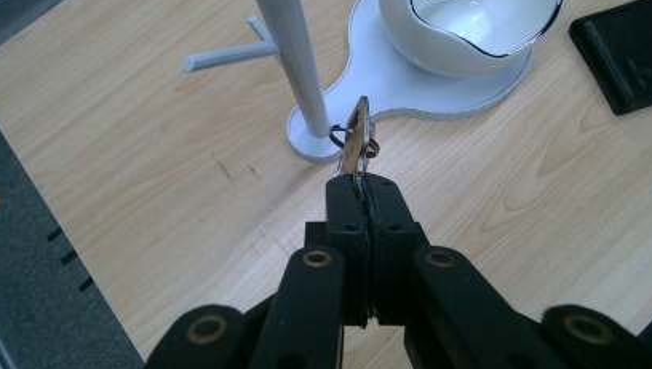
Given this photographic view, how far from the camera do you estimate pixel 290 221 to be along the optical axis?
294 millimetres

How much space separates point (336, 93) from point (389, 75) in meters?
0.050

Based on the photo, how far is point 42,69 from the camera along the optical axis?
34.4 cm

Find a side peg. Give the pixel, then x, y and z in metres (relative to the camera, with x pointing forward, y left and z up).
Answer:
[227,56], at (0.161, 0.046, 0.060)

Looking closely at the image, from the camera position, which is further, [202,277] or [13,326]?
[13,326]

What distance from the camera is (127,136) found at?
1.053 feet

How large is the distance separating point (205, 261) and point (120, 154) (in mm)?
132

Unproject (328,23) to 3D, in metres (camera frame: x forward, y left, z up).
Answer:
(0.338, -0.002, 0.158)

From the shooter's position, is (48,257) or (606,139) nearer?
(606,139)

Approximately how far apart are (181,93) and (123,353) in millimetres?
754

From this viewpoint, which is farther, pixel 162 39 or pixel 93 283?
pixel 93 283

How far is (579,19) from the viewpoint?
0.999 ft

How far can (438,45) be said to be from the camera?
239 millimetres

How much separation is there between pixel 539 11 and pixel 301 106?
19.5 cm

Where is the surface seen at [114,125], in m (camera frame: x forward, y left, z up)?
(0.324, 0.202, 0.056)

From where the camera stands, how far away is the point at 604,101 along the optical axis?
0.301m

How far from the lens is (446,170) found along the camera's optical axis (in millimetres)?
296

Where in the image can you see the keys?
(357, 141)

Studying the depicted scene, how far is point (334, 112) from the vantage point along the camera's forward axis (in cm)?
30.1
